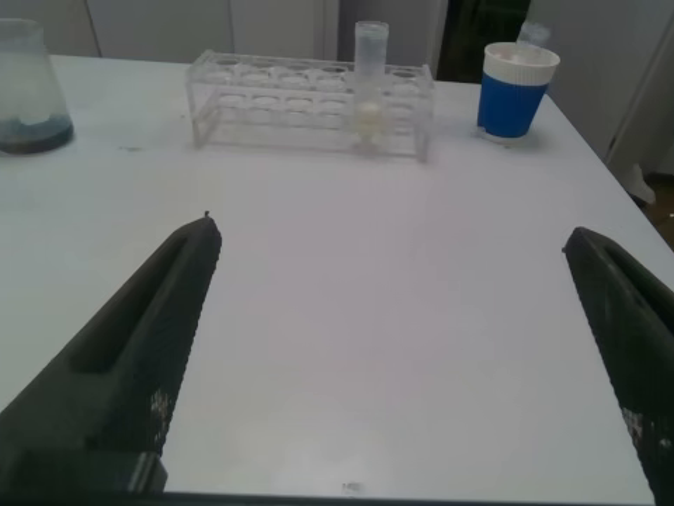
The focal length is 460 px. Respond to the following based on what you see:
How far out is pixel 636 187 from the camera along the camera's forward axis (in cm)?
165.3

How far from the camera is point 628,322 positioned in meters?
0.09

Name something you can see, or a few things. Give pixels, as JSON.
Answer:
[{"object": "beaker", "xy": [7, 83]}]

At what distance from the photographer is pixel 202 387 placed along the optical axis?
10.16 inches

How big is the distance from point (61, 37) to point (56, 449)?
1.59m

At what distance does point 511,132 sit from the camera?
501 millimetres

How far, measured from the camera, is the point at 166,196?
1.324 ft

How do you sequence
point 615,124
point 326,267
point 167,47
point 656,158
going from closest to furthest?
point 326,267 < point 167,47 < point 615,124 < point 656,158

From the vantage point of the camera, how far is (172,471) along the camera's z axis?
222 mm

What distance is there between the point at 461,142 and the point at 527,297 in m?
0.24

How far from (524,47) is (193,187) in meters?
0.37

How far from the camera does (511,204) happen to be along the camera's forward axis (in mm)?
412

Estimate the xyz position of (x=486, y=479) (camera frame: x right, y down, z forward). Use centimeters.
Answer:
(7.4, 11.2, 22.1)

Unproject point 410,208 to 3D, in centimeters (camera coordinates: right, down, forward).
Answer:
(6.6, -3.9, 40.2)

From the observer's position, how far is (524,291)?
1.065 feet

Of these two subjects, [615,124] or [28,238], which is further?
[615,124]

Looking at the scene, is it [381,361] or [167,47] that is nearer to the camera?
[381,361]
